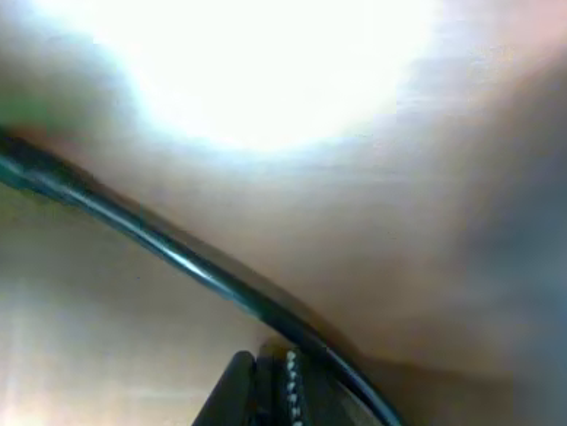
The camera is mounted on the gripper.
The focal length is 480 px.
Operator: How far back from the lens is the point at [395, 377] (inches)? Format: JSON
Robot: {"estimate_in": 3}
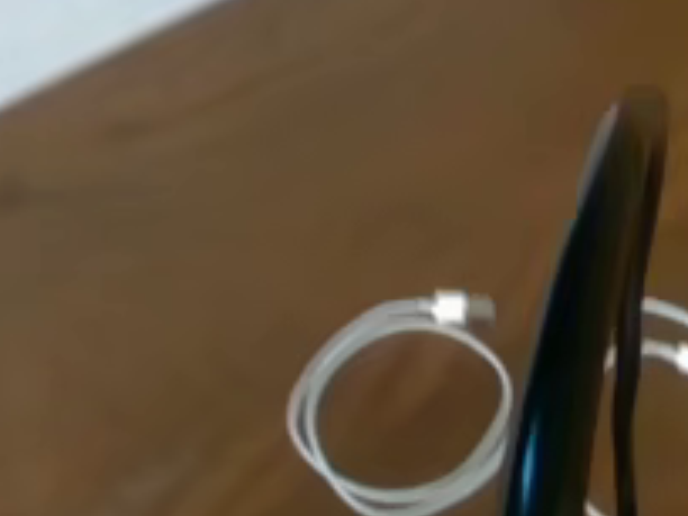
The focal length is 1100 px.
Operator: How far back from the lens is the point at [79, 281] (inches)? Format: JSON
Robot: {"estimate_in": 22}
